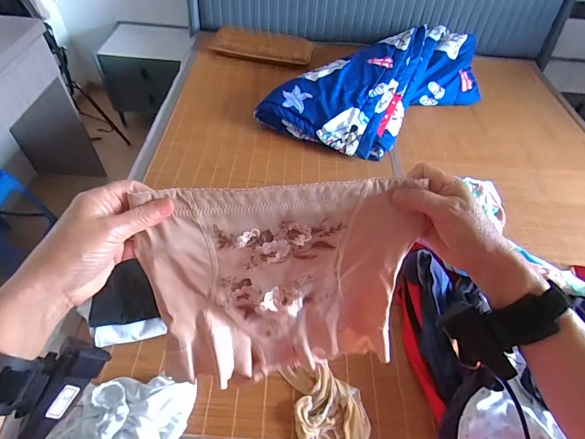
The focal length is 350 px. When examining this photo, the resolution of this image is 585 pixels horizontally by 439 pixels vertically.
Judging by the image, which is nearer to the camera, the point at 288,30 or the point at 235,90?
the point at 235,90

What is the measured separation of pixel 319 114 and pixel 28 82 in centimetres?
109.2

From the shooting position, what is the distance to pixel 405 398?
2.625 feet

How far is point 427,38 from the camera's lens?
65.34 inches

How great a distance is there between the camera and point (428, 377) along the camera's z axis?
816 millimetres

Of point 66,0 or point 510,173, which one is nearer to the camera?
point 510,173

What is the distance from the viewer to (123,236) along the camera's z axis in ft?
0.947

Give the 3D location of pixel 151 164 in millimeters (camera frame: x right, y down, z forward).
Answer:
(-490, -190, 1221)

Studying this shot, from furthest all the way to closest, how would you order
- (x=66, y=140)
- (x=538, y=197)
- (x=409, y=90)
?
1. (x=66, y=140)
2. (x=409, y=90)
3. (x=538, y=197)

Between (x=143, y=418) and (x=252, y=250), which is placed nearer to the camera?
(x=252, y=250)

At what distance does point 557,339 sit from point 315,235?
0.232 metres

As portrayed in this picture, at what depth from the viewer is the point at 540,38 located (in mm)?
2058

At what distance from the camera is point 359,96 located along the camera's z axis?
1.374 meters

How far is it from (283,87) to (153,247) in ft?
4.020

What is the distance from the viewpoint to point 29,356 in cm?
25.5

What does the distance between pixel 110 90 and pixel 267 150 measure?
132.1 cm

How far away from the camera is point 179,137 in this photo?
4.389 feet

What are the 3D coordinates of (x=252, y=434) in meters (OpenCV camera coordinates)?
(-0.083, 0.450, 0.741)

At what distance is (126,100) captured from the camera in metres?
2.120

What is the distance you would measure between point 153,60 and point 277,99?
41.72 inches

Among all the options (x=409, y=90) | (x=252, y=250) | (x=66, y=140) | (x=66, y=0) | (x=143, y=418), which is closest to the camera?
(x=252, y=250)

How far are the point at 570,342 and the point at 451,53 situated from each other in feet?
5.686

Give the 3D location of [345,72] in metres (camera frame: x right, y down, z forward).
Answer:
(0.213, -0.596, 1.423)
